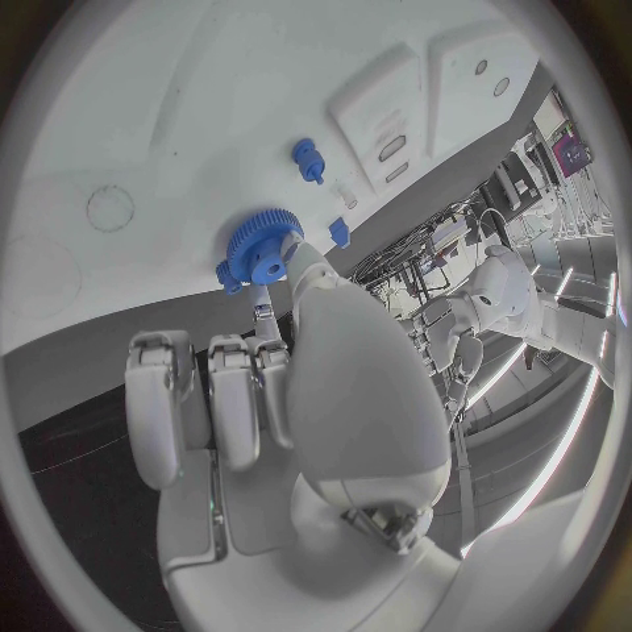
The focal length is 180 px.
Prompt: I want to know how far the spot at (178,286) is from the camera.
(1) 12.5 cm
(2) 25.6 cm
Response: (1)

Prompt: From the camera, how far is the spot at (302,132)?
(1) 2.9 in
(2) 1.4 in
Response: (1)

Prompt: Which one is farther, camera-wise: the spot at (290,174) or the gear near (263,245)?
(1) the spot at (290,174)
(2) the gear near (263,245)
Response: (2)

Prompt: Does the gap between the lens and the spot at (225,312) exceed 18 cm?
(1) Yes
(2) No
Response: (1)

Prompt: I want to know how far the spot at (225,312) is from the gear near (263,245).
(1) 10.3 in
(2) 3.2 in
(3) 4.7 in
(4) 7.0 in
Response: (4)

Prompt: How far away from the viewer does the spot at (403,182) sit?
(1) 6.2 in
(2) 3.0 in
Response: (1)

